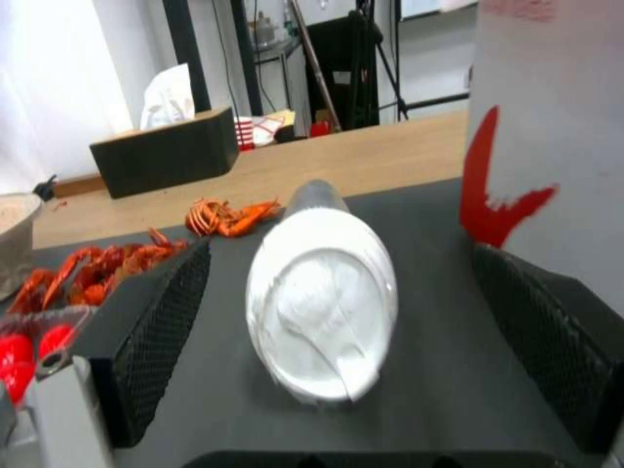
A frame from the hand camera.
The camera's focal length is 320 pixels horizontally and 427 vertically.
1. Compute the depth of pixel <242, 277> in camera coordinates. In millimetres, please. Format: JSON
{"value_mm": 318}
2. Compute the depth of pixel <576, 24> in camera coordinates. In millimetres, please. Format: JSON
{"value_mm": 131}
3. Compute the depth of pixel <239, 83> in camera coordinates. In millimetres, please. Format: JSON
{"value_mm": 1202}
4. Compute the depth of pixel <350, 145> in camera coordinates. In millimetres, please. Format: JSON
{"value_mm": 557}
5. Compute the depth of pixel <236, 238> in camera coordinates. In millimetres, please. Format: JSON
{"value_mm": 380}
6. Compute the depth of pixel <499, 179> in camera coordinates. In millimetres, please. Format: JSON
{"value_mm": 213}
